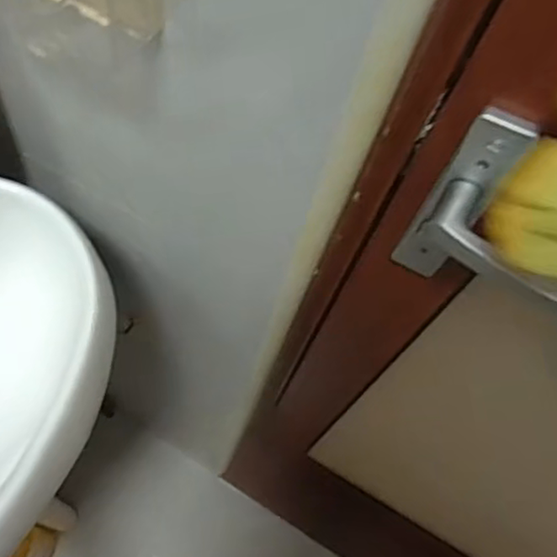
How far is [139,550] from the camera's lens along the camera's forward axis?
1202mm

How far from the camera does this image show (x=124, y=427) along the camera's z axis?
4.058 ft

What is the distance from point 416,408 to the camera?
1.39 m

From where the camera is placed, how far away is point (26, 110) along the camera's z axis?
18.72 inches

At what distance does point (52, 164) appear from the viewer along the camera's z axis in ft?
1.74

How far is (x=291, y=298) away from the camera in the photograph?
1.731 feet

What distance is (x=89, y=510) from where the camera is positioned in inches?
46.91

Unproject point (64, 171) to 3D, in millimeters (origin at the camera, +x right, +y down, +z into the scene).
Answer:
(-194, -96, 529)

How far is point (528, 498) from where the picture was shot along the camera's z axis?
1.30m

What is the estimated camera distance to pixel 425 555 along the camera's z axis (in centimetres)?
128.3

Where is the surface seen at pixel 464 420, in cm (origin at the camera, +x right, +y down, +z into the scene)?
(34.0, 27.8, 134.6)
